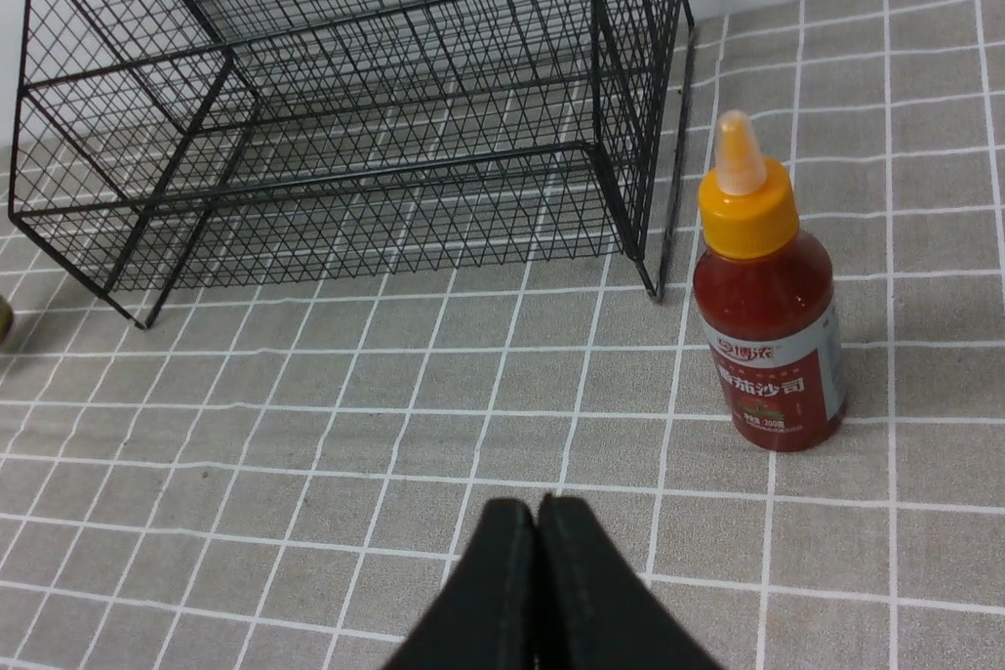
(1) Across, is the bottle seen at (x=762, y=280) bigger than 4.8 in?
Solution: No.
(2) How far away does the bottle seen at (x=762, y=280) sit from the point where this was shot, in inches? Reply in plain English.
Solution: The z-distance from the camera to the bottle seen at (x=762, y=280) is 12.5 in.
